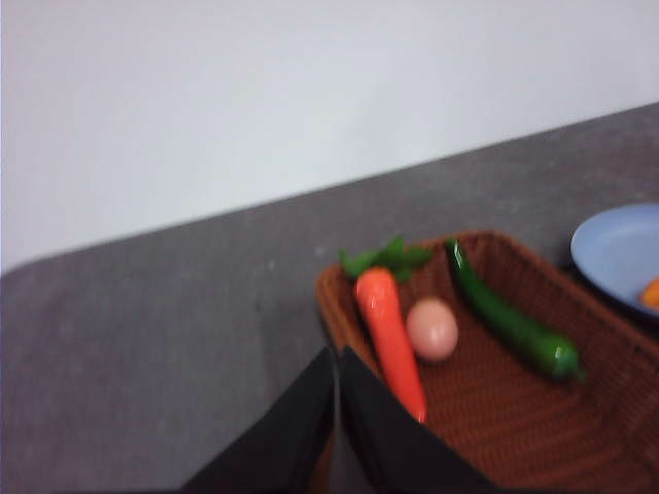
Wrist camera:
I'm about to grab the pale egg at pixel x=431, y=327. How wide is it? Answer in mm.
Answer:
~42 mm
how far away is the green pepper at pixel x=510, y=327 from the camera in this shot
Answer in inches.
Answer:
~15.1 in
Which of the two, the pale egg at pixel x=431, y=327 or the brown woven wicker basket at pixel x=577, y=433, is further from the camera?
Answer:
the pale egg
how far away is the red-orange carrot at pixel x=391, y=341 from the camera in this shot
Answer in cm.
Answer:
~37.4 cm
